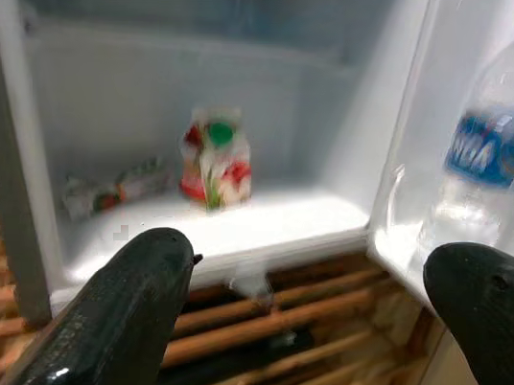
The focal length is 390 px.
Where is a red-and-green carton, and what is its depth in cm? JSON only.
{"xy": [216, 158], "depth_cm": 44.5}
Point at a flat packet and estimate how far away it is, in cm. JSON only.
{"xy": [105, 191], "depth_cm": 42.9}
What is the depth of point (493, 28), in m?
0.323
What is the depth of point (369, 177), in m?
0.478
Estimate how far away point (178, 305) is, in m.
0.092
